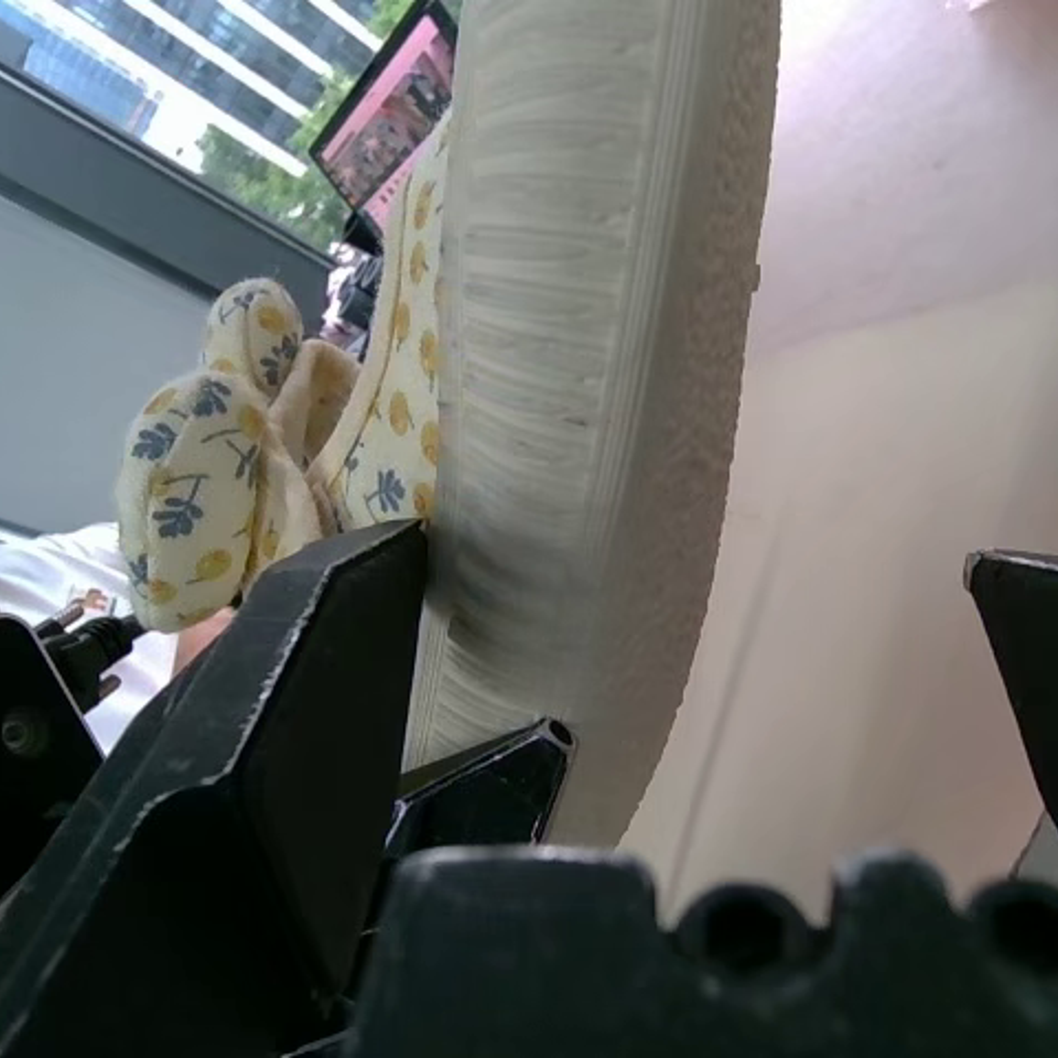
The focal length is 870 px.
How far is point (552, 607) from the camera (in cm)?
9.7
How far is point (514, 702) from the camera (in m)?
0.108
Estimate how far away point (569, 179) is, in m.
0.087
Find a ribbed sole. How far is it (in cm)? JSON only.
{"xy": [587, 333], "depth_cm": 8.9}
